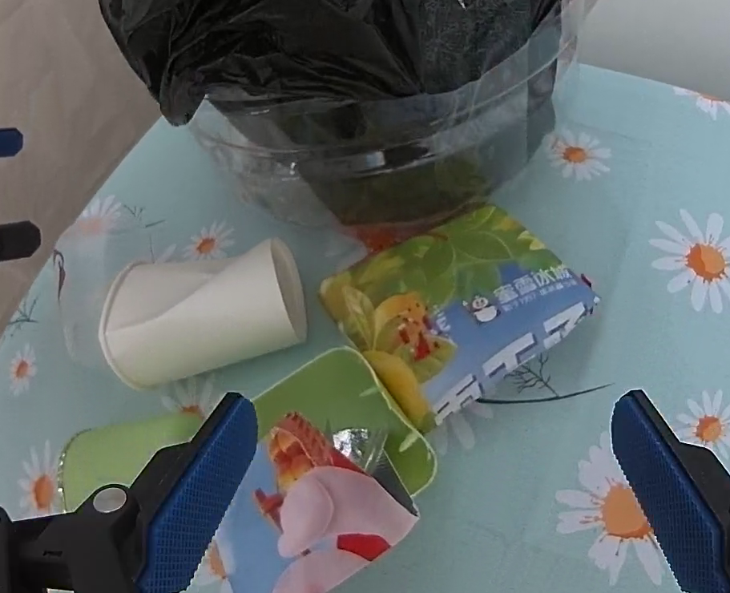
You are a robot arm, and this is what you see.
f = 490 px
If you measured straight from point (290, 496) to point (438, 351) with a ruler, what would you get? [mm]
82 mm
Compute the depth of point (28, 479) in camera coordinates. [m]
0.260 m
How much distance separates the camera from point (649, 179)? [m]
0.247 m
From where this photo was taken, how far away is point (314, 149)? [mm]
192 mm
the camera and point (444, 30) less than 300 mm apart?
Yes
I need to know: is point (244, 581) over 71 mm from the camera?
Yes
